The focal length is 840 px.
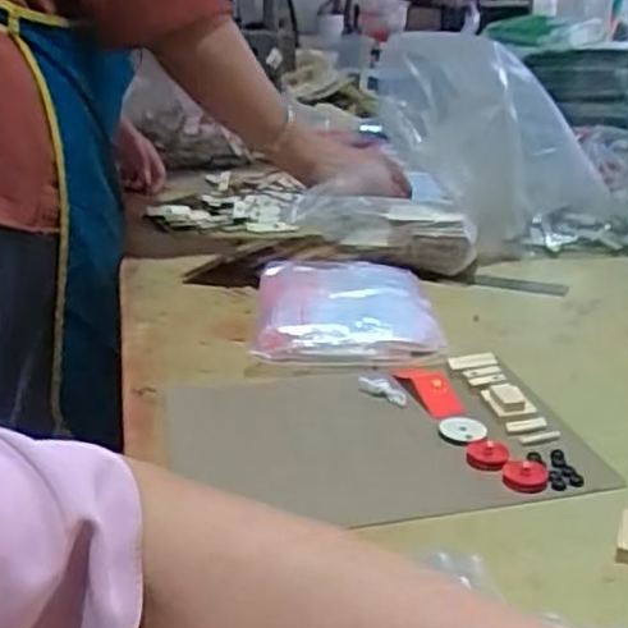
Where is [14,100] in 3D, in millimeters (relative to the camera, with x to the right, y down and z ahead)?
(-301, -215, 862)

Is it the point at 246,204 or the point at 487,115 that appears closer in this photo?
the point at 487,115

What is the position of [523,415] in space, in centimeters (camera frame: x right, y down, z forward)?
(16.2, 7.8, 64.4)

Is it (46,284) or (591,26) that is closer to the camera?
(46,284)

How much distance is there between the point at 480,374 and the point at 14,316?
552 mm

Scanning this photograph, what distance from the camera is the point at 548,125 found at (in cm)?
113.3

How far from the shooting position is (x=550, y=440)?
0.615 m

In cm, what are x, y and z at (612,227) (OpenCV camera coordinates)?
(38.6, -11.3, 107.8)

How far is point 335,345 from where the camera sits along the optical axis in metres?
0.755

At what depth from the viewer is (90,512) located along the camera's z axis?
29.4 centimetres

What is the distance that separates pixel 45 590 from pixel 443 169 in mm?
958

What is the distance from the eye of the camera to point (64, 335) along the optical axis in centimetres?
101.7

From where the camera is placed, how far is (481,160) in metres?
1.130

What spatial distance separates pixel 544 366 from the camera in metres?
0.759

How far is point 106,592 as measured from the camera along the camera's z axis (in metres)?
0.290

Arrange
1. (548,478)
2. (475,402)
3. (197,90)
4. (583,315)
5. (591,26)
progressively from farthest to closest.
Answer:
(591,26)
(197,90)
(583,315)
(475,402)
(548,478)

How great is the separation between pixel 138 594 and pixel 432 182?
0.954 meters

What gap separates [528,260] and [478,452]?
0.512 metres

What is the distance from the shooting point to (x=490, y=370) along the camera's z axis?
2.357 feet

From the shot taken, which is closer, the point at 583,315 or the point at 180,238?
the point at 583,315

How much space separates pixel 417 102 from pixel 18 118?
0.616 metres

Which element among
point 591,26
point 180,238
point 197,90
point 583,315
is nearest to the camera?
point 583,315

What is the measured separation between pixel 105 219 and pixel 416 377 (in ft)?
1.612
